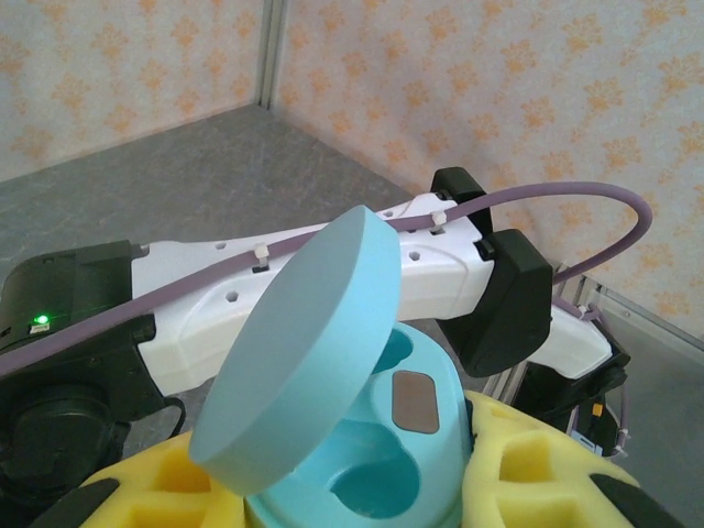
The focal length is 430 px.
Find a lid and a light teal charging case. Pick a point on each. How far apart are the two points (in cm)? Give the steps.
Lid: at (304, 354), depth: about 5.5 cm
Light teal charging case: at (297, 415), depth: about 5.3 cm
Difference across the image: about 0.7 cm
Depth difference = 5.5 - 5.3 = 0.2 cm
Distance = sqrt(difference across the image^2 + depth difference^2) = sqrt(0.7^2 + 0.2^2) = 0.7 cm
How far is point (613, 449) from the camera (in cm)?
53.6
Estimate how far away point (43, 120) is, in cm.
62.9
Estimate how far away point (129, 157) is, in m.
0.719
